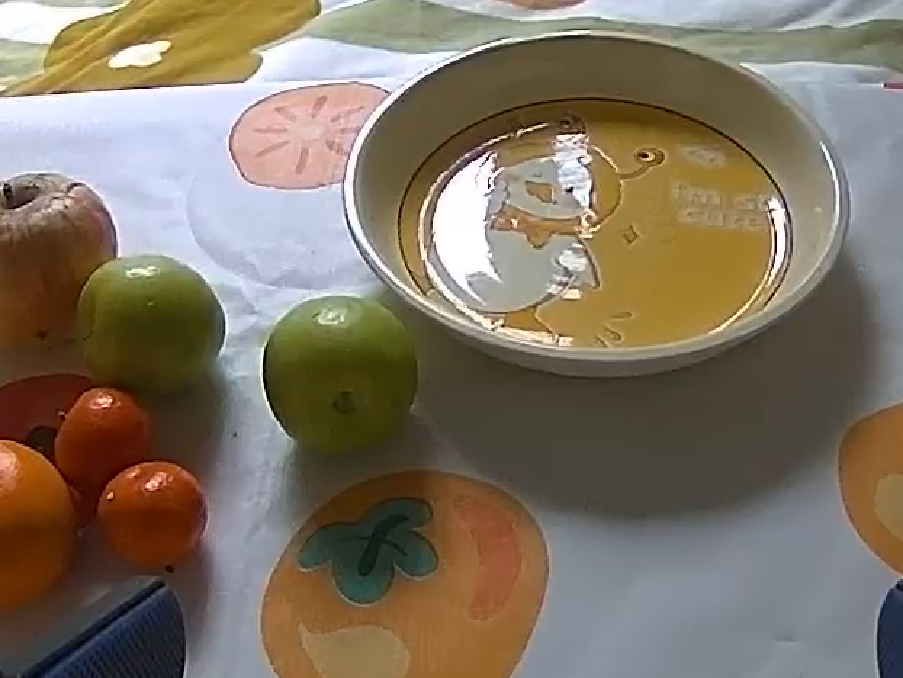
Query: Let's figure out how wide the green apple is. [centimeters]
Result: about 5.2 centimeters
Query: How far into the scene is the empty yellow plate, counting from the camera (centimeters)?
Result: about 42.8 centimeters
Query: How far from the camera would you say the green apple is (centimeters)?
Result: about 34.7 centimeters
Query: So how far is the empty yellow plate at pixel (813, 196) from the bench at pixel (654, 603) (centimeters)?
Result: about 18.6 centimeters
